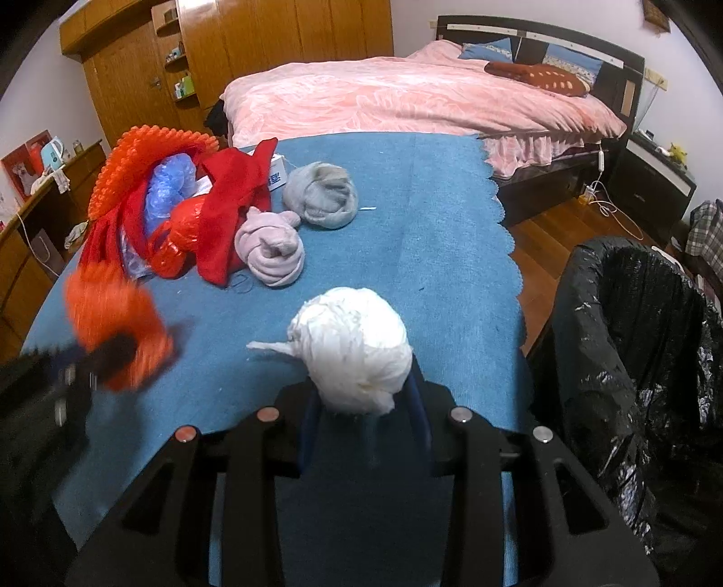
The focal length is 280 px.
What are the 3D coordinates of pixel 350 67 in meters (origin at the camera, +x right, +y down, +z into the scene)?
(-0.064, -1.139, 1.022)

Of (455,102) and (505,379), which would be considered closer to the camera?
(505,379)

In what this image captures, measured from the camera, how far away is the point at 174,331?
0.154 m

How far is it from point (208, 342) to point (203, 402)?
3.9 centimetres

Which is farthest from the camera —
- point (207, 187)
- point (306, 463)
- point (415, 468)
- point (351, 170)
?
point (351, 170)

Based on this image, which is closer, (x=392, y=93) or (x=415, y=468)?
(x=415, y=468)

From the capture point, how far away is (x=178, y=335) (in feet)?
0.496

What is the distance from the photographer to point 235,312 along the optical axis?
0.160 m

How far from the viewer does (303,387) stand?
0.093 m

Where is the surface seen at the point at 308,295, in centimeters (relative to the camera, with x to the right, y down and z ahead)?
(-3.3, -0.1, 16.3)

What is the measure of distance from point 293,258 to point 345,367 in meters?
0.089

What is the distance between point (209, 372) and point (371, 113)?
567 millimetres

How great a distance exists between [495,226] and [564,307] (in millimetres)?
106

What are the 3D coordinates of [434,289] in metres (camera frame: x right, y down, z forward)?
(0.041, -0.004, 0.159)

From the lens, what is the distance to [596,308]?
0.345 ft

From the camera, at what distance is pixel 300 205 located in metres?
0.182

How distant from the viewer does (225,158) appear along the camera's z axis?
0.587 ft

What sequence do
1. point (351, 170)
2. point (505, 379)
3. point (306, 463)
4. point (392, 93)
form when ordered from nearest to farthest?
point (306, 463), point (505, 379), point (351, 170), point (392, 93)

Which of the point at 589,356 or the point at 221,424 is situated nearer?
the point at 589,356

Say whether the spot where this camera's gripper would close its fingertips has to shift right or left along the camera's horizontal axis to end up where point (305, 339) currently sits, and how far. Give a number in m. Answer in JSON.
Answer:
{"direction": "left", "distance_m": 0.023}

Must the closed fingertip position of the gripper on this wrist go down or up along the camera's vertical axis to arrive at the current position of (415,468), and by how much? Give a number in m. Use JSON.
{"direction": "down", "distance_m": 0.036}

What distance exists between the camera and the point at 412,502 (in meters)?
0.090

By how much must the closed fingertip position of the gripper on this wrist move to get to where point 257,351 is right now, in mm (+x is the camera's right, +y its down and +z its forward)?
(-59, -6, 13)

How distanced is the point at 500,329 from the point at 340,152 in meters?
0.263

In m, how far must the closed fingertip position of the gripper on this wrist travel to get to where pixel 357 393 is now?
0.040

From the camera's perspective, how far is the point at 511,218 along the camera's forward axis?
2.915ft

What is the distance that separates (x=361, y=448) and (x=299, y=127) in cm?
53.2
